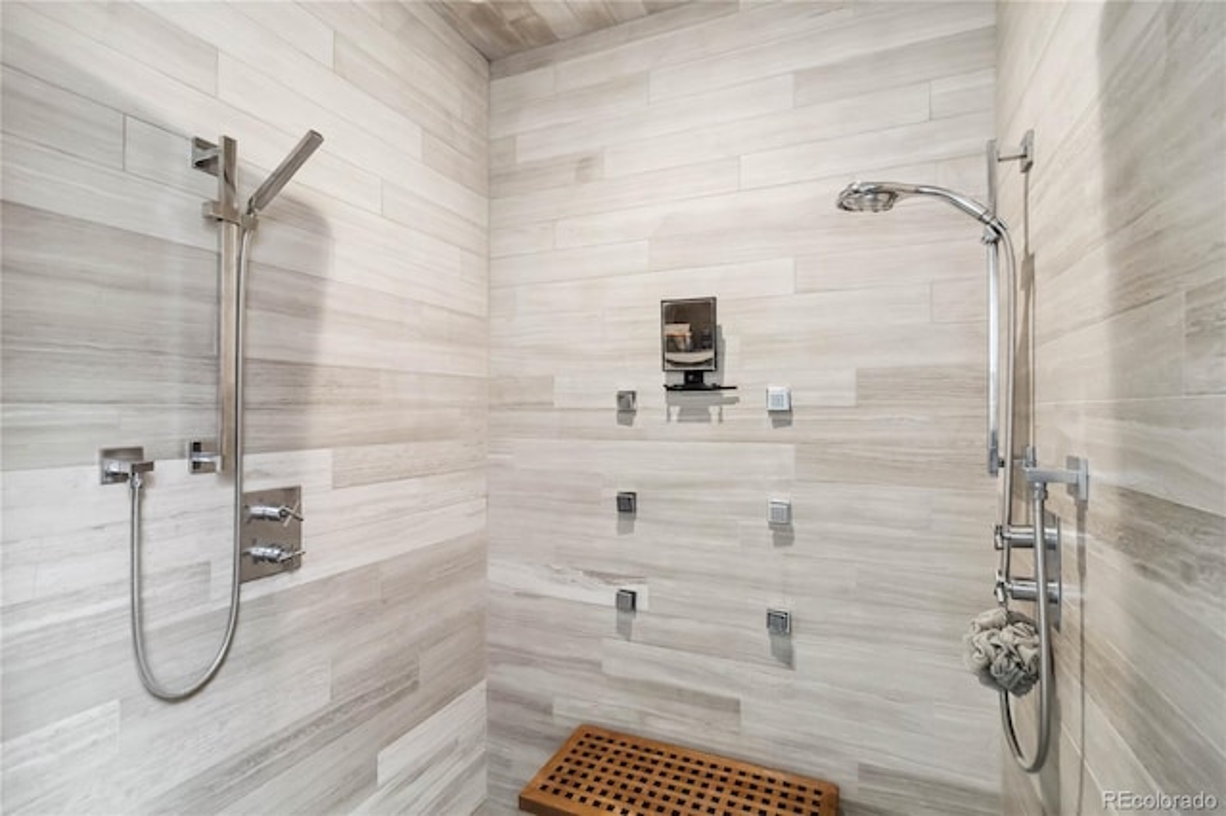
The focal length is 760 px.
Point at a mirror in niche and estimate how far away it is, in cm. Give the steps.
Location: (688, 334)
Edges: (688, 299), (690, 370)
Size in the image = sqrt((690 - 688)^2 + (370 - 299)^2) = 71 px
True size: about 17.7 cm
Depth = focal length * true size / size in the image = 760 * 17.7 / 71 = 189.5 cm
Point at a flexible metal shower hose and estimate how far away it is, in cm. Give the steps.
Location: (236, 556)
Edges: (159, 698), (251, 230)
Size in the image = sqrt((251 - 159)^2 + (698 - 230)^2) = 477 px
True size: about 81.9 cm
Depth = focal length * true size / size in the image = 760 * 81.9 / 477 = 130.5 cm
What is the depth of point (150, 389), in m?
1.318
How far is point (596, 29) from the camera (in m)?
2.063
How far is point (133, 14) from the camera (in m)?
1.294
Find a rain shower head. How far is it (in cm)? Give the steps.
Location: (903, 190)
Edges: (841, 192), (998, 219)
Size in the image = sqrt((998 - 841)^2 + (219 - 192)^2) = 159 px
True size: about 30.3 cm
Depth = focal length * true size / size in the image = 760 * 30.3 / 159 = 144.8 cm
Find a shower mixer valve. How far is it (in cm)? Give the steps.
Location: (272, 533)
Edges: (263, 577), (282, 487)
Size in the image = sqrt((282 - 263)^2 + (577 - 487)^2) = 92 px
True size: about 18.1 cm
Depth = focal length * true size / size in the image = 760 * 18.1 / 92 = 149.5 cm
